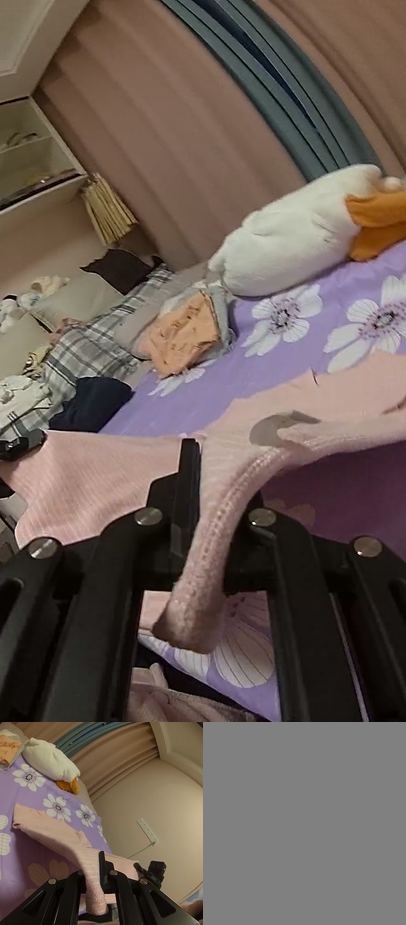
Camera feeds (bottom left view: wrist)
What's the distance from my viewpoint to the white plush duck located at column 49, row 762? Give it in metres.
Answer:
0.462 m
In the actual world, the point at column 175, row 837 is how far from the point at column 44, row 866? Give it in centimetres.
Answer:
129.6 cm
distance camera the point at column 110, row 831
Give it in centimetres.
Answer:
142.3 cm
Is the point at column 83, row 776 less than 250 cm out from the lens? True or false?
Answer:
true
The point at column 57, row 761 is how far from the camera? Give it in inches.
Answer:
19.5 in
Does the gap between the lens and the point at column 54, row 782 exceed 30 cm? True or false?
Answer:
true
